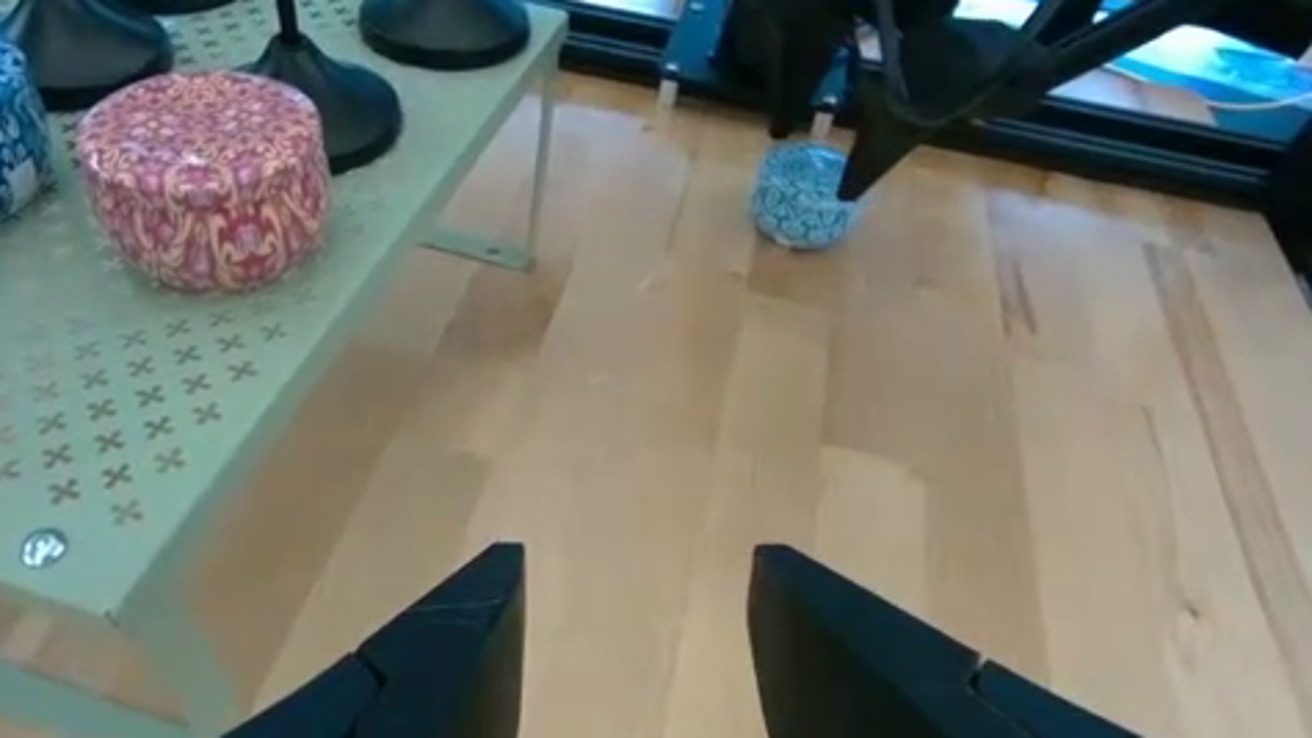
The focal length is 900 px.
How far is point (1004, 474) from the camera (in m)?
0.415
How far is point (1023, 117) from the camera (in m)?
0.613
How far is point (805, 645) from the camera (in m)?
0.087
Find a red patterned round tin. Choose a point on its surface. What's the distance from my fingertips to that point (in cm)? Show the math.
Where the fingertips would meet: at (635, 583), depth ≈ 11.0 cm
Red patterned round tin: at (203, 164), depth ≈ 21.9 cm
Ahead = object depth - fingertip depth = 21.9 - 11.0 = 10.9 cm
Right of the fingertips ≈ -9.6 cm
Down from the fingertips ≈ -8.4 cm
Straight-line distance = sqrt(ahead^2 + right^2 + down^2) = sqrt(10.9^2 + (-9.6)^2 + (-8.4)^2) = 16.8 cm
